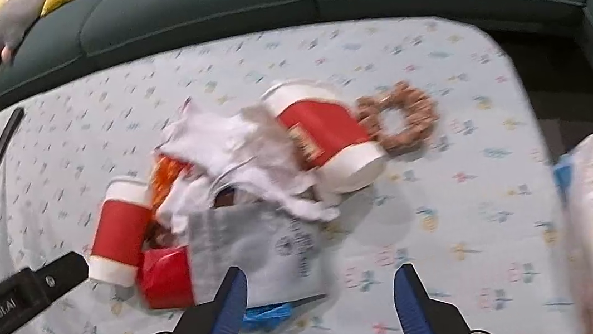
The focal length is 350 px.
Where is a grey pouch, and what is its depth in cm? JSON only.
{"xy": [269, 243], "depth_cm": 23.6}
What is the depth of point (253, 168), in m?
0.258
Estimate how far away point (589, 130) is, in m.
0.753
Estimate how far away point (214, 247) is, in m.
0.224
